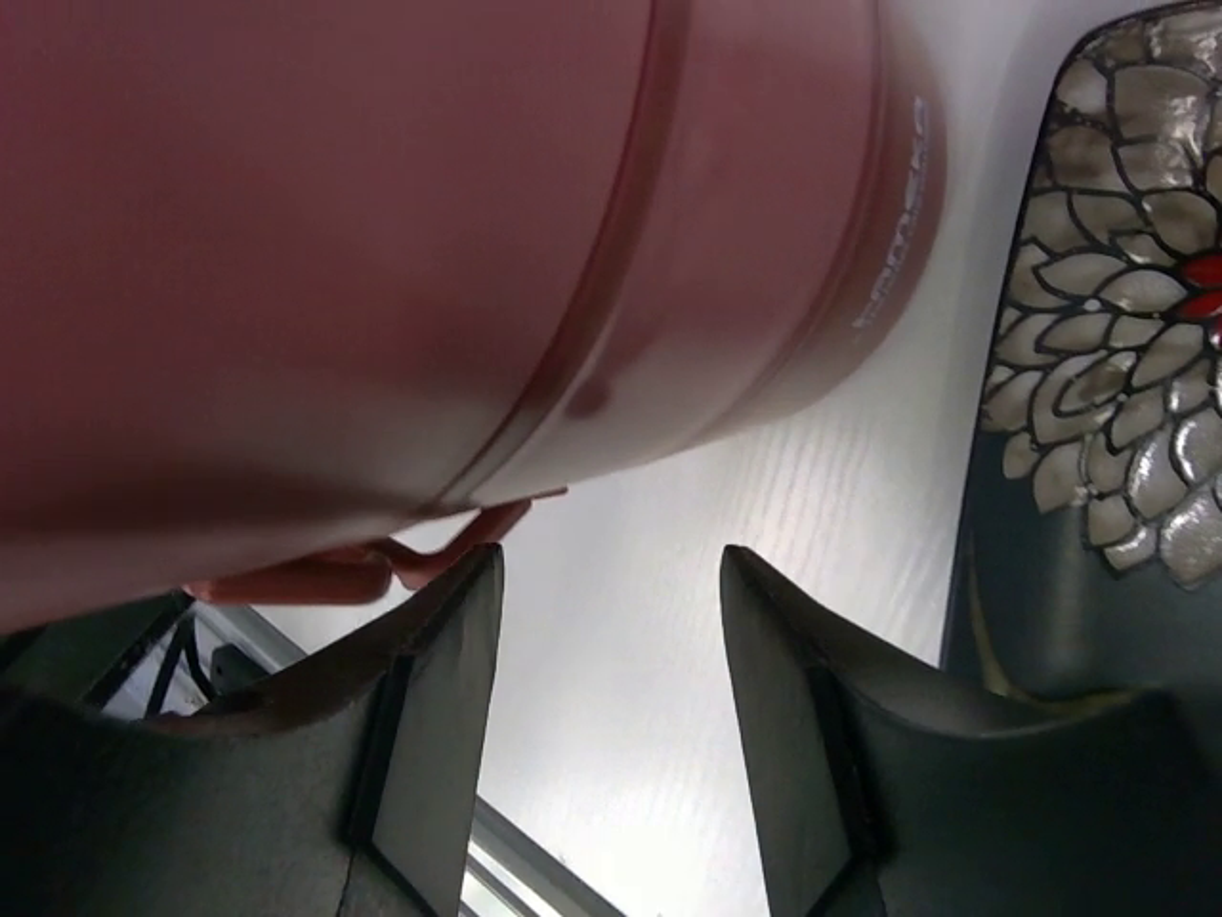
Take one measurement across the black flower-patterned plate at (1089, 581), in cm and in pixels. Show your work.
Real size ≈ 15.7 cm
Edge pixels: (1082, 42), (1082, 696)
Apparent size = 696 - 42 = 654 px
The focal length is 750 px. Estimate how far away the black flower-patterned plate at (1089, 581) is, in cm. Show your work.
Depth = focal length · real size / apparent size = 750 · 15.7 / 654 = 18.0 cm
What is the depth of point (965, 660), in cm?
20.0
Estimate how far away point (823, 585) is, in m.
0.241
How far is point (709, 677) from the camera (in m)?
0.270
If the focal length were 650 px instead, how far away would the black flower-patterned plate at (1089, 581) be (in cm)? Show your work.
Depth = focal length · real size / apparent size = 650 · 15.7 / 654 = 15.6 cm
